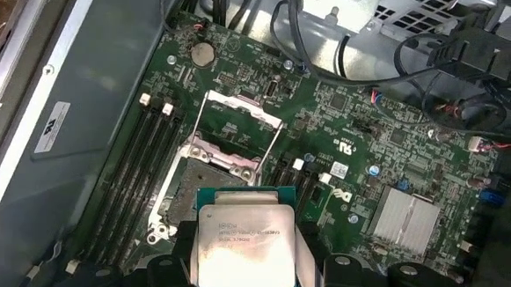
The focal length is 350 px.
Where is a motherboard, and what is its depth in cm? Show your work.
Location: (224, 114)
Edge pixels: (120, 129), (461, 271)
Apparent span = √((461 - 120)² + (271 - 129)²) = 369 px
Actual span ≈ 31.0 cm
Distance from the camera = focal length × actual span / apparent span = 350 × 31.0 / 369 = 29.4 cm
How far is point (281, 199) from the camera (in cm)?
16.6
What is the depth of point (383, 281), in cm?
10.8
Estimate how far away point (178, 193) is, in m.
0.294
